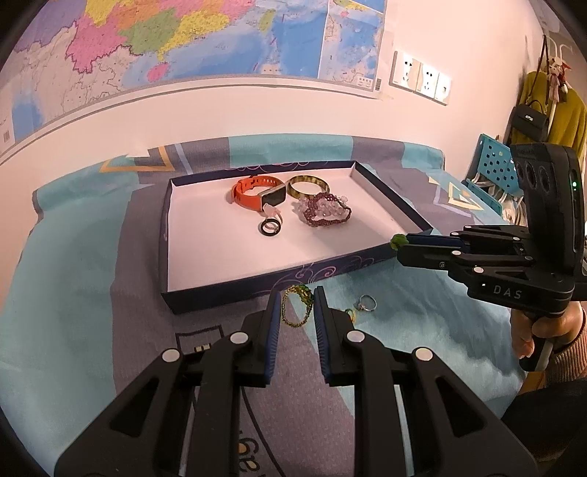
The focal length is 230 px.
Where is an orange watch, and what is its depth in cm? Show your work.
Pixel: (274, 196)
Opposite edges: (231, 193), (285, 193)
Size in the image = 285 - 231 = 54 px
Actual size ≈ 6.9 cm
Depth = focal length · actual size / size in the image = 230 · 6.9 / 54 = 29.4 cm
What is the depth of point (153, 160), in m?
0.306
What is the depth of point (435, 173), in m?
0.485
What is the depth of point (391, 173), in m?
0.412
